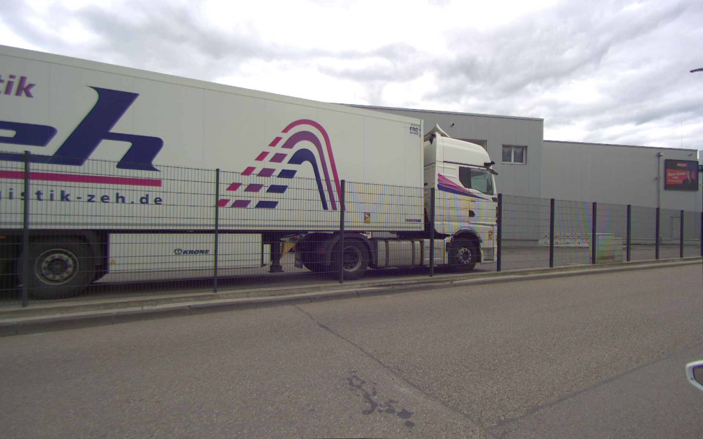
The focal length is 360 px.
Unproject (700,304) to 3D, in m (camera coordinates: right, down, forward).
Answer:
(6.72, 1.54, 6.99)

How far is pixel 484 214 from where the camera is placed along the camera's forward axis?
1065cm

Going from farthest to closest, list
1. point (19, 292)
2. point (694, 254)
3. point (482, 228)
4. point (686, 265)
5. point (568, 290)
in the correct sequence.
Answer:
point (694, 254) → point (686, 265) → point (482, 228) → point (568, 290) → point (19, 292)

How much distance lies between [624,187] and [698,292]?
3449 cm

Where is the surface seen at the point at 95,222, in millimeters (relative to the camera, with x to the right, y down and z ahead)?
(-4550, 13, 6335)

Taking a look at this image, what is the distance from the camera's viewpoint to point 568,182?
3531cm

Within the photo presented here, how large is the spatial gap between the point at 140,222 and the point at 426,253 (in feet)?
21.7

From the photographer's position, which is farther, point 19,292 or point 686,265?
point 686,265

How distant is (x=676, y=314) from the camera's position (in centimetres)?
620

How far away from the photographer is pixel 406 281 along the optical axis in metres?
8.38

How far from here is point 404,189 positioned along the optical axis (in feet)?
30.4

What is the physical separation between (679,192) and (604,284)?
39443 millimetres

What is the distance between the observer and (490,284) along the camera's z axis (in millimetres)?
8651

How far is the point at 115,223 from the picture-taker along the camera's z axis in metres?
6.52

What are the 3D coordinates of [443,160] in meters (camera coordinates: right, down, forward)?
(2.53, -1.69, 10.16)

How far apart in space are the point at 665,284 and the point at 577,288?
2.71 m

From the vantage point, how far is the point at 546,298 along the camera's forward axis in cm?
725

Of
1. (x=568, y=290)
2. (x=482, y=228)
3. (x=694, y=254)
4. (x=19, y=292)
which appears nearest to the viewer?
(x=19, y=292)

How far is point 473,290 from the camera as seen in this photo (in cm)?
779

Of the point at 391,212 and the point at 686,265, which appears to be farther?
the point at 686,265

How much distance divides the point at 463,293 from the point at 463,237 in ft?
9.85

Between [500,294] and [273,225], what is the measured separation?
504 cm
